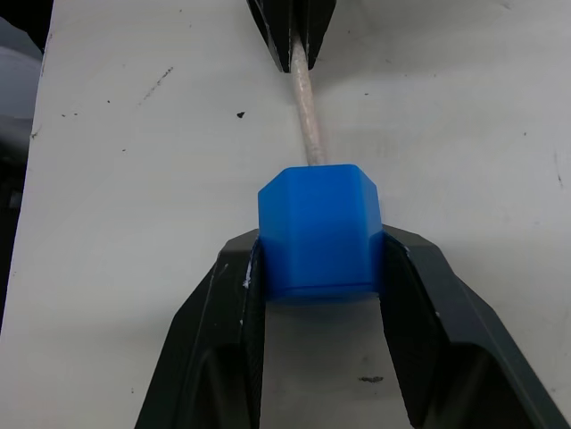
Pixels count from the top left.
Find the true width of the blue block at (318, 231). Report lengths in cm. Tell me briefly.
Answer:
Looks like 3.1 cm.
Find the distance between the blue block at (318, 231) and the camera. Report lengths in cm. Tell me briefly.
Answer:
Roughly 7.8 cm from the viewpoint.
